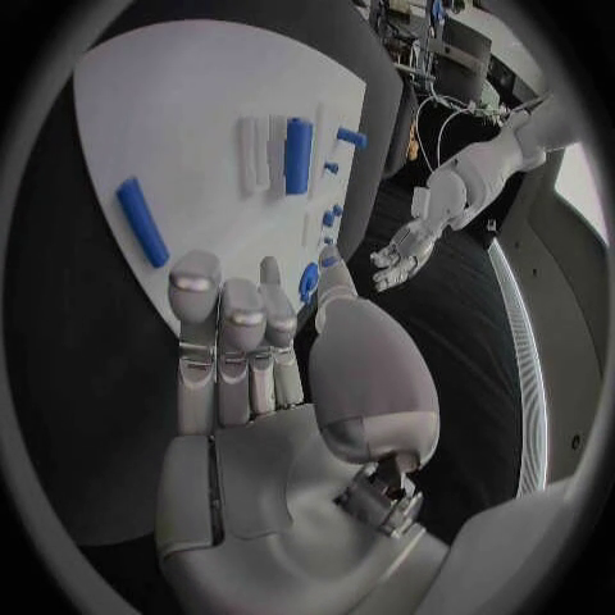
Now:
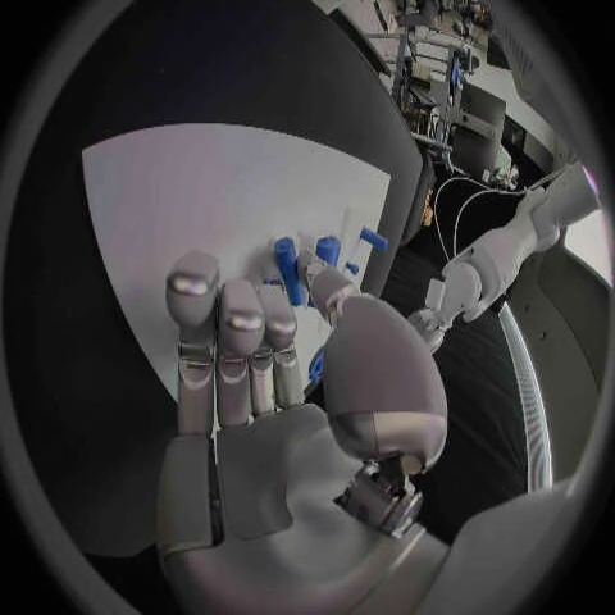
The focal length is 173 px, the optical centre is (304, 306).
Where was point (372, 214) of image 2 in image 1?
[349, 115]
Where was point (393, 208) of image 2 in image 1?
[373, 122]
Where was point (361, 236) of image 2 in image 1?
[339, 136]
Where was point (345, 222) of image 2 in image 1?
[320, 117]
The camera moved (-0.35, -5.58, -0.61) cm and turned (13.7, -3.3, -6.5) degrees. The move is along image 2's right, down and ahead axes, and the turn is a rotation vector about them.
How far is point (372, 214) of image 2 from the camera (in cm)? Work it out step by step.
Same point in image 1: (349, 115)
Lens distortion: too large to triangulate
Depth ≈ 27.7 cm
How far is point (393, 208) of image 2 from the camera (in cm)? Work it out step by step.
Same point in image 1: (373, 122)
Lens distortion: too large to triangulate
Depth ≈ 38.1 cm
